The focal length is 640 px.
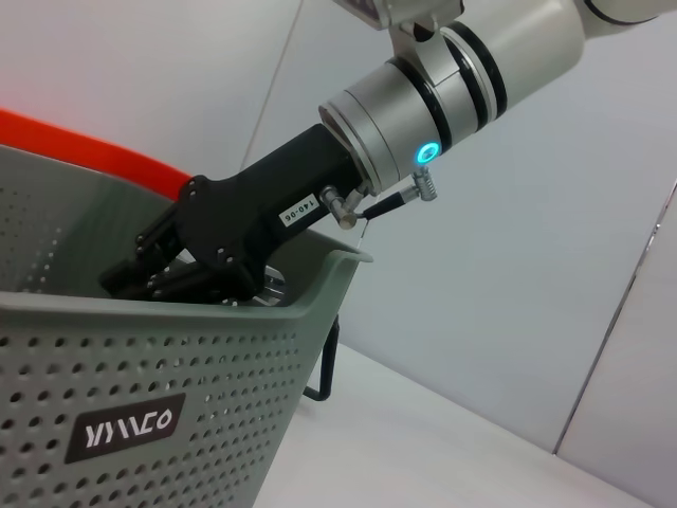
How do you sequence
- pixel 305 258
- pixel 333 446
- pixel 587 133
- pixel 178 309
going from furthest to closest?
1. pixel 587 133
2. pixel 333 446
3. pixel 305 258
4. pixel 178 309

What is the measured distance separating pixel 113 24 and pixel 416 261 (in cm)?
60.5

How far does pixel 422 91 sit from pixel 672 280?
2.131 feet

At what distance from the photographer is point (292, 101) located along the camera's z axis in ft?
2.392

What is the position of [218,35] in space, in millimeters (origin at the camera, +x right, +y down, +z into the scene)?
(-104, -205, 595)

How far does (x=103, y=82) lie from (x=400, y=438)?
46.1 cm

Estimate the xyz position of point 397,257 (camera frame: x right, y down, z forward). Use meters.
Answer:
(0.103, -0.001, 1.008)

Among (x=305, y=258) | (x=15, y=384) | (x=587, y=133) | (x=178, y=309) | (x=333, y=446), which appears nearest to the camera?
(x=15, y=384)

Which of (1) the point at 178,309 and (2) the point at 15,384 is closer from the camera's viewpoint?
(2) the point at 15,384

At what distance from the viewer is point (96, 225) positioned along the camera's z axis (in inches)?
20.08

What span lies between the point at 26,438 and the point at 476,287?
0.787 meters

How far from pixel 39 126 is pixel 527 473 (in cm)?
62.1

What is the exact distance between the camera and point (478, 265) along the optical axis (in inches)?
37.43

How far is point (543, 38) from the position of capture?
33.7cm

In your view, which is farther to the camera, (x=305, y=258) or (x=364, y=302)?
(x=364, y=302)

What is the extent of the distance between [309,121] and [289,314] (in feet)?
1.580

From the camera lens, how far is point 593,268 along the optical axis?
882mm

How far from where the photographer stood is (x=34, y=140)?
45.7cm

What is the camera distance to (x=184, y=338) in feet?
0.901

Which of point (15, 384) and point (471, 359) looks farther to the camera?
point (471, 359)

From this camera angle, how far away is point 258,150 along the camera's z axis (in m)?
0.708

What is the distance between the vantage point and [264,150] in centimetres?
71.8

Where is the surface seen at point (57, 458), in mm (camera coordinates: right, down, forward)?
(-103, 76, 245)
